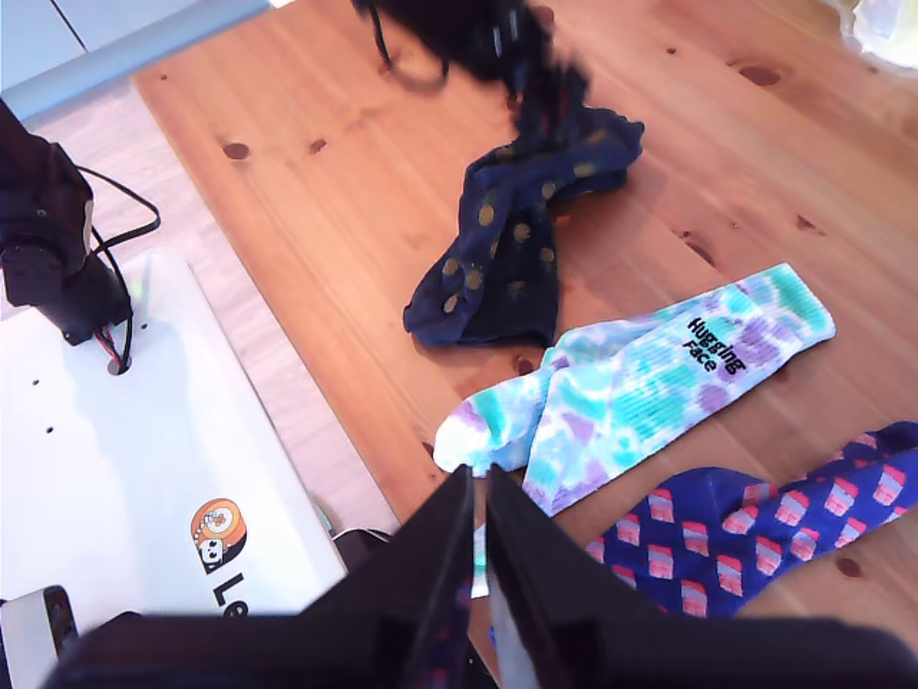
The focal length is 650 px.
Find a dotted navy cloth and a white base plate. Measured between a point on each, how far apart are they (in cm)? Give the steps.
Dotted navy cloth: at (489, 290), depth ≈ 51.7 cm
White base plate: at (112, 460), depth ≈ 47.9 cm
Gap across the image ≈ 30.6 cm
Depth gap = 51.7 - 47.9 = 3.8 cm
Distance = √(gap across the image² + depth gap²) = √(30.6² + 3.8²) = 30.8 cm
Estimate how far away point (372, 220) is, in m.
0.598
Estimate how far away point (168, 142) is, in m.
0.687
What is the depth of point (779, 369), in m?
0.478
